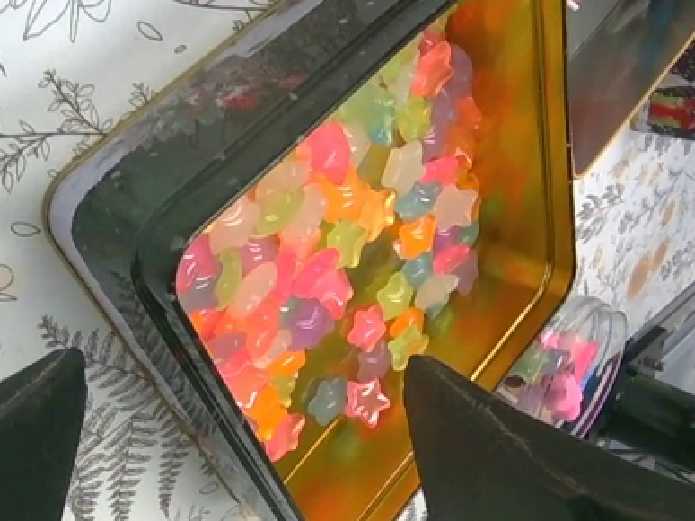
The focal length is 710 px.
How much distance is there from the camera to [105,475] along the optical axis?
0.220m

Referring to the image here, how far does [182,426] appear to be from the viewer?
0.242m

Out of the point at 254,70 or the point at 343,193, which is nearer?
the point at 254,70

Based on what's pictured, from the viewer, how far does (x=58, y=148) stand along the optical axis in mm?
174

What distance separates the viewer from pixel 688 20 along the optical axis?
361mm

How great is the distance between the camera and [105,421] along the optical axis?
0.213 metres

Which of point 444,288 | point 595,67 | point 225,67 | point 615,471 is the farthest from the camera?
point 595,67

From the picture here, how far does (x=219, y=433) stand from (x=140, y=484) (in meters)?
0.059

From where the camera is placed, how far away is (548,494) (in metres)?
0.081

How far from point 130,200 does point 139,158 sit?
17mm

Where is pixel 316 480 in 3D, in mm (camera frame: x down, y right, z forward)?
(89, -13, 284)

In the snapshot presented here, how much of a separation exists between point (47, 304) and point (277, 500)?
0.297 feet

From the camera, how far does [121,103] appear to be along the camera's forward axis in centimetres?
18.5

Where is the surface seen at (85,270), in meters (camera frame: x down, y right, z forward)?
(0.003, -0.070, 0.181)

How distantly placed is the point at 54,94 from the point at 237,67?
0.165 ft

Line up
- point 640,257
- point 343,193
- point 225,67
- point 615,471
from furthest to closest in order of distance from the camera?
point 640,257 → point 343,193 → point 225,67 → point 615,471

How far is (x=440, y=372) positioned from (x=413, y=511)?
31.0cm

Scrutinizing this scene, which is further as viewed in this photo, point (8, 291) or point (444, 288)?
point (444, 288)

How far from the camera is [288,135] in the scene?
0.163 metres

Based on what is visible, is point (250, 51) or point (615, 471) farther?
point (250, 51)

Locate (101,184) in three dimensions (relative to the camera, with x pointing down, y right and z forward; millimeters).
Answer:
(-19, -60, 167)

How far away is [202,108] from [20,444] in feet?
0.344

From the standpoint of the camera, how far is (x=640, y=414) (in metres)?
0.607
